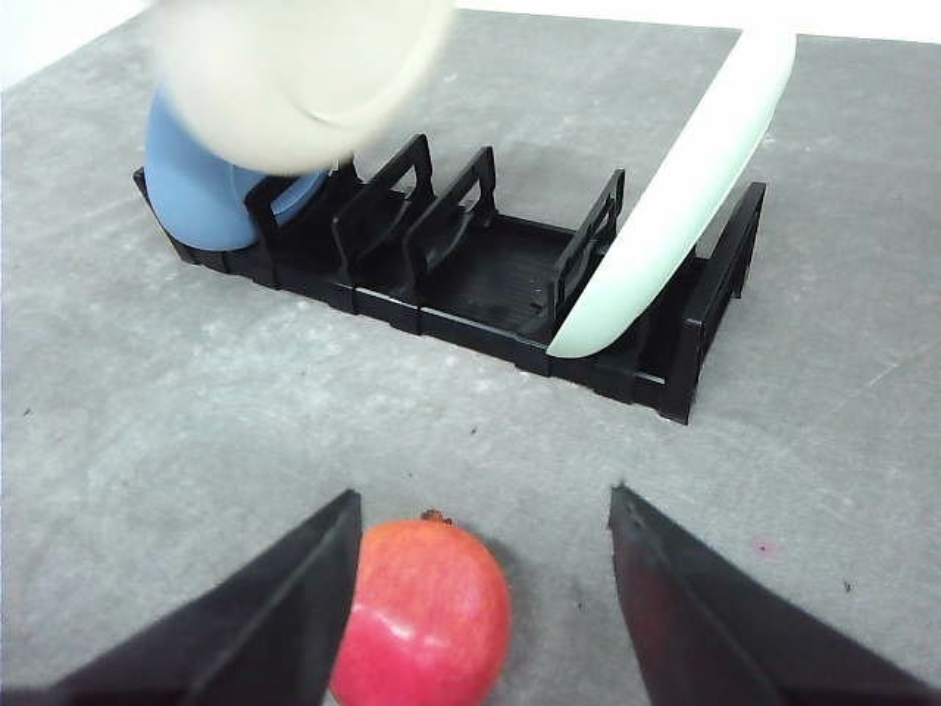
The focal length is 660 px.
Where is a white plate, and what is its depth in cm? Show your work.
Location: (293, 74)
Endpoints: (159, 88), (415, 88)
Span in pixels = 415 - 159 = 256 px
Physical span ≈ 12.6 cm
Distance from the camera = focal length × physical span / span in pixels = 660 × 12.6 / 256 = 32.5 cm
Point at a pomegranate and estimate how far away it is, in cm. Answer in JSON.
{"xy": [428, 609], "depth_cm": 24.3}
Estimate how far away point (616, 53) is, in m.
0.643
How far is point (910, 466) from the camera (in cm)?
32.8
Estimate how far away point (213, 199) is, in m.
0.401
